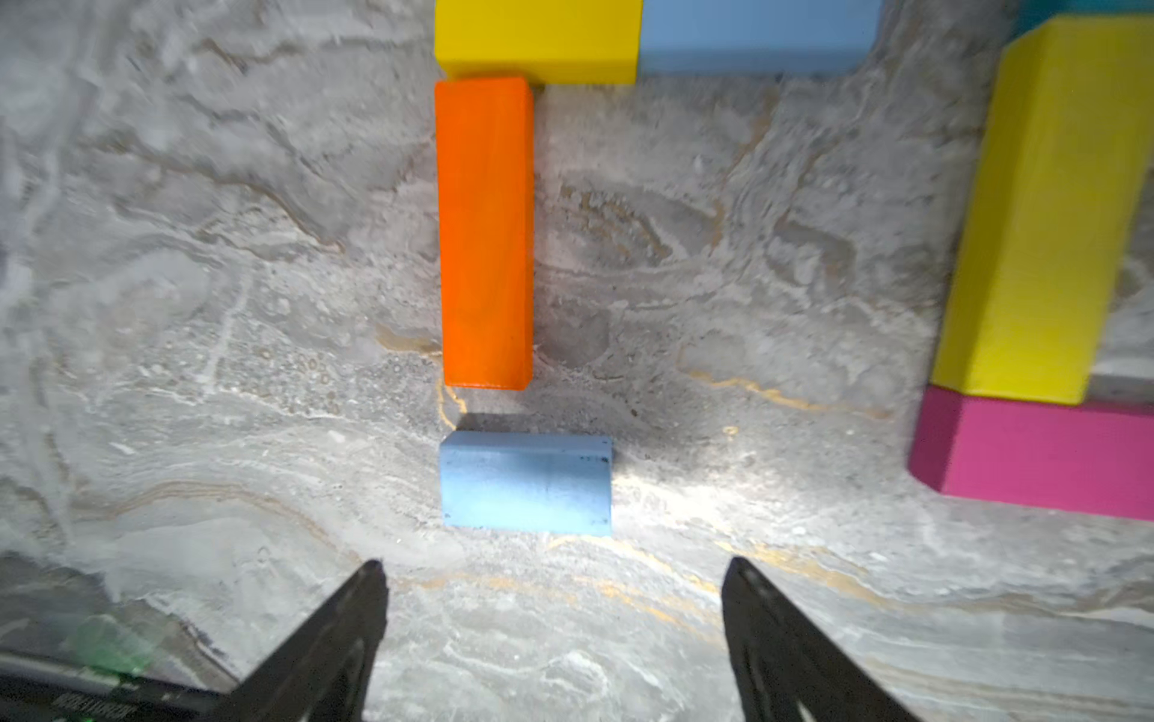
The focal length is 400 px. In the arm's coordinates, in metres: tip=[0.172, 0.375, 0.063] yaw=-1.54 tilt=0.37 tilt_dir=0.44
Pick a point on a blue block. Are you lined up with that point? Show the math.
Blue block: pixel (518, 482)
Where the gripper would land: (583, 498)
Error right in the picture: about -0.022 m
Error up in the picture: about 0.004 m
Picture right, in the arm's axes = (cos(yaw), sin(yaw)) = (cos(-1.54), sin(-1.54)) = (0.031, -1.000)
Picture up, in the arm's axes = (-sin(yaw), cos(yaw)) = (1.000, 0.031)
Move = error right * picture right + error up * picture up = -0.022 * (0.031, -1.000) + 0.004 * (1.000, 0.031) = (0.003, 0.022) m
New position = tip + move = (0.172, 0.375) + (0.003, 0.022) = (0.175, 0.397) m
Distance to move = sqrt(0.003^2 + 0.022^2) = 0.022 m
Lined up (within 0.02 m)? 0.022 >= 0.02, so no
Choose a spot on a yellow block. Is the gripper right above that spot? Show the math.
Yellow block: pixel (547, 41)
Where the gripper would land: (583, 498)
Error right in the picture: about -0.012 m
Error up in the picture: about 0.132 m
Picture right, in the arm's axes = (cos(yaw), sin(yaw)) = (cos(-1.54), sin(-1.54)) = (0.031, -1.000)
Picture up, in the arm's axes = (-sin(yaw), cos(yaw)) = (1.000, 0.031)
Move = error right * picture right + error up * picture up = -0.012 * (0.031, -1.000) + 0.132 * (1.000, 0.031) = (0.132, 0.016) m
New position = tip + move = (0.172, 0.375) + (0.132, 0.016) = (0.304, 0.391) m
Distance to move = sqrt(0.132^2 + 0.016^2) = 0.133 m
Lined up (within 0.02 m)? 0.133 >= 0.02, so no
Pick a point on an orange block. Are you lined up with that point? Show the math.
Orange block: pixel (482, 109)
Where the gripper would land: (583, 498)
Error right in the picture: about -0.032 m
Error up in the picture: about 0.117 m
Picture right, in the arm's axes = (cos(yaw), sin(yaw)) = (cos(-1.54), sin(-1.54)) = (0.031, -1.000)
Picture up, in the arm's axes = (-sin(yaw), cos(yaw)) = (1.000, 0.031)
Move = error right * picture right + error up * picture up = -0.032 * (0.031, -1.000) + 0.117 * (1.000, 0.031) = (0.116, 0.036) m
New position = tip + move = (0.172, 0.375) + (0.116, 0.036) = (0.288, 0.411) m
Distance to move = sqrt(0.116^2 + 0.036^2) = 0.121 m
Lined up (within 0.02 m)? 0.121 >= 0.02, so no
